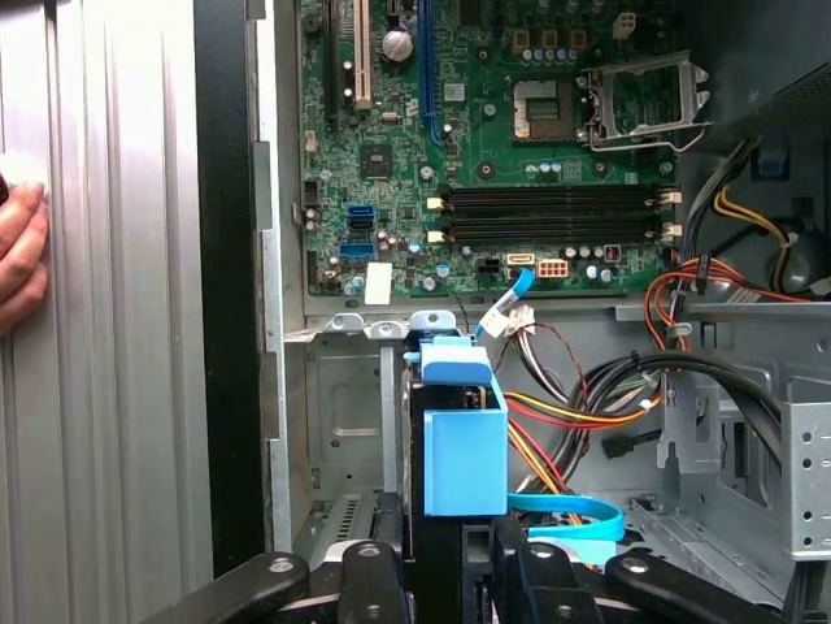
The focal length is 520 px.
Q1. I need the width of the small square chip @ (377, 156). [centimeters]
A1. Close to 2.1 cm.

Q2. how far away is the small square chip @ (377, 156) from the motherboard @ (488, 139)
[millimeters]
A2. They're about 74 mm apart.

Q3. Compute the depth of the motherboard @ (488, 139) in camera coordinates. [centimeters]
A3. Approximately 33.8 cm.

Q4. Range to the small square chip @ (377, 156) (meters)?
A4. Somewhere near 0.337 m.

